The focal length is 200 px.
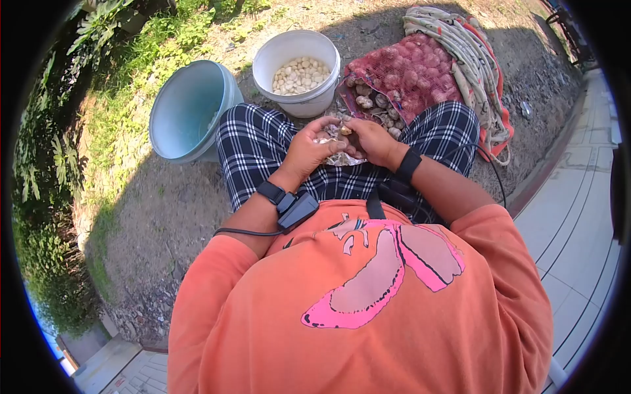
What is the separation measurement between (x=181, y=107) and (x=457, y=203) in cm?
81.0

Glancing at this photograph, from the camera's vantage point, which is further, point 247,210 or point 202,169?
point 202,169

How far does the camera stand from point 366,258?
202mm

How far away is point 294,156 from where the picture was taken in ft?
1.055

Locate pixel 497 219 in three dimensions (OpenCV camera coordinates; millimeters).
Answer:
(258, 36, 207)

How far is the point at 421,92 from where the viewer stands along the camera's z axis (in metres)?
0.590

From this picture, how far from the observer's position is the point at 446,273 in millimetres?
152

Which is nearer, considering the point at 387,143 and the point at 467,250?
the point at 467,250

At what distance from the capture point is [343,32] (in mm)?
704

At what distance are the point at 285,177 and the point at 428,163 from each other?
22.9cm

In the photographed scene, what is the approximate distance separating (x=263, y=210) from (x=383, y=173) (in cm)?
24.2

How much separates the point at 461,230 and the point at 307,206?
241 mm

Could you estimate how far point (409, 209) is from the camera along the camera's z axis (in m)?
0.325

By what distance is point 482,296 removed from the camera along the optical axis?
12.3cm

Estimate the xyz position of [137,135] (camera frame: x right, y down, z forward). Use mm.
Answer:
(-1146, -376, 846)

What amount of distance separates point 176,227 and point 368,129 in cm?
97.8

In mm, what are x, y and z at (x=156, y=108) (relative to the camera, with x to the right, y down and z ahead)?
(-516, -274, 444)

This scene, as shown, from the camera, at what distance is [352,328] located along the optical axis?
0.148 meters

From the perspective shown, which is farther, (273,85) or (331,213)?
(273,85)

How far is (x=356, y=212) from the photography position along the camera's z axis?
0.306 m

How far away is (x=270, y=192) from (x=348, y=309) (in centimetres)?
20.5

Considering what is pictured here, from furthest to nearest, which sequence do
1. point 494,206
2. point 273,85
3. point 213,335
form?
point 273,85, point 494,206, point 213,335

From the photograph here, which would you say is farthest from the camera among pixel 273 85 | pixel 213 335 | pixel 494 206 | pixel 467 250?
pixel 273 85
